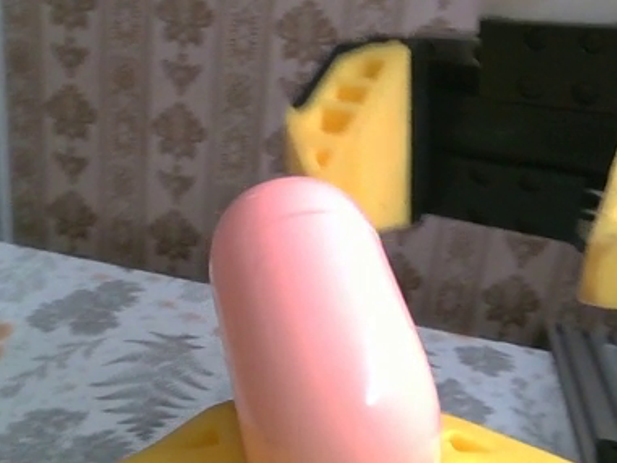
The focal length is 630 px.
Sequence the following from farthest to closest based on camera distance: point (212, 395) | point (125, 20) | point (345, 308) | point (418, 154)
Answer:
point (125, 20) → point (212, 395) → point (418, 154) → point (345, 308)

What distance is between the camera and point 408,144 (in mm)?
192

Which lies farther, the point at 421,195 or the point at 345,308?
the point at 421,195

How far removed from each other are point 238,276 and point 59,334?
60.2 cm

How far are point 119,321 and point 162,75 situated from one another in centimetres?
28.9

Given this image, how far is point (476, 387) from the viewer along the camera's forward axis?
0.61 m

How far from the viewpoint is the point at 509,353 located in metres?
0.68

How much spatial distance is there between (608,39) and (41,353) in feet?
1.81

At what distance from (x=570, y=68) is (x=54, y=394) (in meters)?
0.49

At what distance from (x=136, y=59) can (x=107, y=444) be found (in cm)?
44.5

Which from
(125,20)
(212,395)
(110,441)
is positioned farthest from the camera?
(125,20)

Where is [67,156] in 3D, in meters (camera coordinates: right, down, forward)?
(-0.305, -0.096, 0.804)

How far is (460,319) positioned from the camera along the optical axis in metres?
0.76

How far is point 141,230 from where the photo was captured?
0.82 metres

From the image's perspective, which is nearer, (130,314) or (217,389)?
(217,389)

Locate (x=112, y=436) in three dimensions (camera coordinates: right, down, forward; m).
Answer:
(-0.152, 0.159, 0.498)

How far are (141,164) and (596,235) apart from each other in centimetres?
71.8

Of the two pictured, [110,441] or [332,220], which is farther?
[110,441]

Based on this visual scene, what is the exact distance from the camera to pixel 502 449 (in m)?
0.08

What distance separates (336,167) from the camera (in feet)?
0.52

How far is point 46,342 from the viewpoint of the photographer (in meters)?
0.60

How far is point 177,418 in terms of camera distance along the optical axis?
1.720ft

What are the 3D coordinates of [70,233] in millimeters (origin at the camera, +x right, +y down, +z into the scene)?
(-315, 3, 845)
